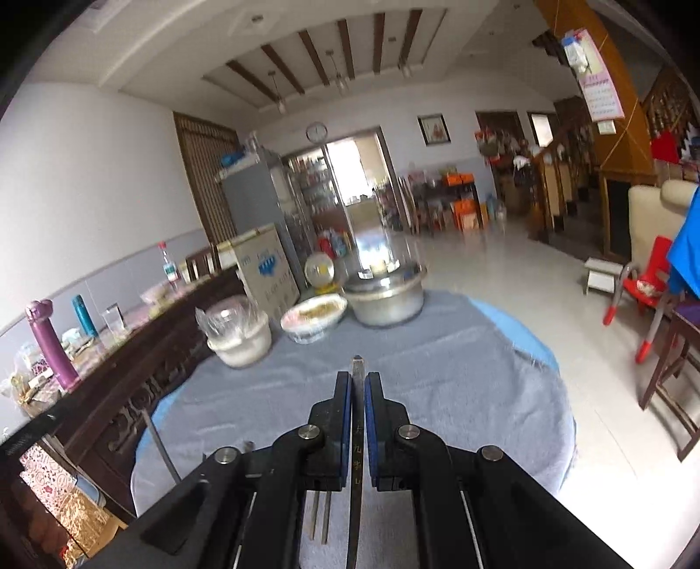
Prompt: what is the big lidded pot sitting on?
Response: the cloth-covered round table

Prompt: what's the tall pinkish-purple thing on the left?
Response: a bottle or flask

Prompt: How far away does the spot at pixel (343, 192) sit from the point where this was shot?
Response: 4.65 metres

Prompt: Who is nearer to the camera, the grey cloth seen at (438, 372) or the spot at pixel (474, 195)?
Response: the grey cloth seen at (438, 372)

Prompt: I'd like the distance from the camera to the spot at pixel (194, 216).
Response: 2.20 metres

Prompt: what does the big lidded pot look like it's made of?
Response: metal

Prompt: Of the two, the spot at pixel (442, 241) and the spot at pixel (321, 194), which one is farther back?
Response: the spot at pixel (321, 194)

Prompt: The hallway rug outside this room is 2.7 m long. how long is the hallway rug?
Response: 2.7 m

